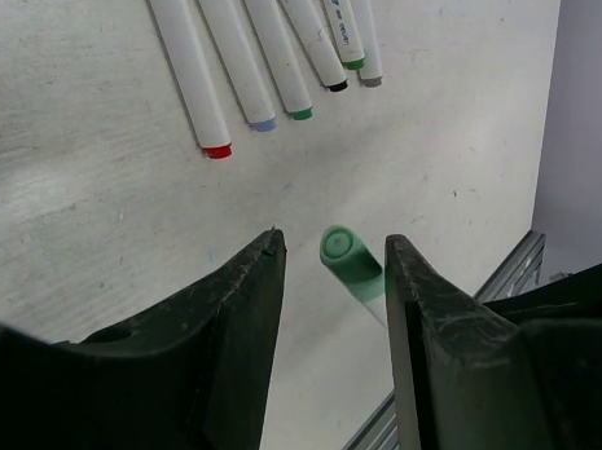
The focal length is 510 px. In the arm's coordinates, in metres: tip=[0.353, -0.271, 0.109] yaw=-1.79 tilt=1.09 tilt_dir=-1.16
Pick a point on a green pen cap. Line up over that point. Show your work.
Green pen cap: at (348, 259)
Going straight down, the gripper lands at: (333, 244)
Offset right in the picture ≈ -0.002 m
Offset up in the picture ≈ -0.001 m
Picture right, in the arm's axes = (cos(yaw), sin(yaw)) = (cos(-1.79), sin(-1.79)) = (-0.217, -0.976)
Picture up, in the arm's axes = (-sin(yaw), cos(yaw)) = (0.976, -0.217)
Move = offset right · picture right + offset up · picture up = -0.002 · (-0.217, -0.976) + (-0.001) · (0.976, -0.217) = (-0.001, 0.002) m
Goal = tip + move = (0.353, -0.271) + (-0.001, 0.002) = (0.352, -0.269) m
Distance to move = √((-0.001)² + 0.002²) = 0.002 m
Lined up to begin with (within 0.02 m)? 0.002 < 0.02, so yes
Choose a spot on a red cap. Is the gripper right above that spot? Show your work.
Red cap: at (215, 153)
Going straight down, the gripper lands at: (333, 244)
Offset right in the picture ≈ 0.031 m (measured in the arm's xy plane; from this camera angle, the point appears left of the landing spot)
Offset up in the picture ≈ 0.008 m
Picture right, in the arm's axes = (cos(yaw), sin(yaw)) = (cos(-1.79), sin(-1.79)) = (-0.217, -0.976)
Picture up, in the arm's axes = (-sin(yaw), cos(yaw)) = (0.976, -0.217)
Move = offset right · picture right + offset up · picture up = 0.031 · (-0.217, -0.976) + 0.008 · (0.976, -0.217) = (0.001, -0.032) m
Goal = tip + move = (0.353, -0.271) + (0.001, -0.032) = (0.354, -0.303) m
Distance to move = √(0.001² + (-0.032)²) = 0.032 m
Lined up (within 0.02 m)? 0.032 ≥ 0.02, so no
